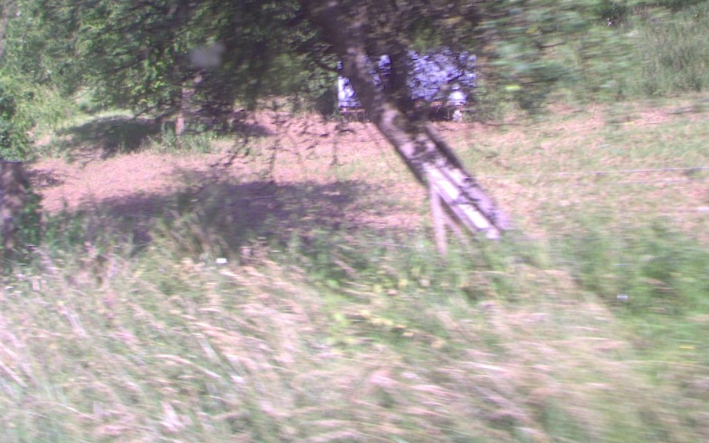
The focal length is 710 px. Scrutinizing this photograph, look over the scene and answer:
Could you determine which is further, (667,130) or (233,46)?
(667,130)

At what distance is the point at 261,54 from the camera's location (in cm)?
613

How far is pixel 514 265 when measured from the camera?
561cm

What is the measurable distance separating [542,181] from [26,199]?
8.97 meters

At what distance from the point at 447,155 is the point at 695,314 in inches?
106

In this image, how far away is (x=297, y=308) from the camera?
4804 mm

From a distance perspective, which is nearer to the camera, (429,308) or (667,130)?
(429,308)

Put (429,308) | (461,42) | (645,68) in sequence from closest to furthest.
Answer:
(429,308) → (645,68) → (461,42)

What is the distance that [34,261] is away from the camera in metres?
7.50

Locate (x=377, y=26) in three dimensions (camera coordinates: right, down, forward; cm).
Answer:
(17, -136, 507)

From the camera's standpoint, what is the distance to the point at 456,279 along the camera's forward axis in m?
5.71

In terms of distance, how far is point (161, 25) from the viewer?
615cm

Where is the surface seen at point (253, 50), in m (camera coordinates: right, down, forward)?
(-0.90, -1.47, 6.31)

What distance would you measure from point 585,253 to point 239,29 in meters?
3.21

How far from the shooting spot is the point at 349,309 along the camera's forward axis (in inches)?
192

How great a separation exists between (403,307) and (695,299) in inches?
76.3

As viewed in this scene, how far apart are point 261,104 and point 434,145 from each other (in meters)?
1.63

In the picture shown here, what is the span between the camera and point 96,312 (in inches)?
216

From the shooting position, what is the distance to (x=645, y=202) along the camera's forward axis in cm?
1044

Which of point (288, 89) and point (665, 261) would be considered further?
point (288, 89)

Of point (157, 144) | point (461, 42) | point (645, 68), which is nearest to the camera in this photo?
point (645, 68)

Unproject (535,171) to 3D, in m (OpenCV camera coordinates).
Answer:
(3.78, -1.01, 14.57)

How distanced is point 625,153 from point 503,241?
9.56 meters
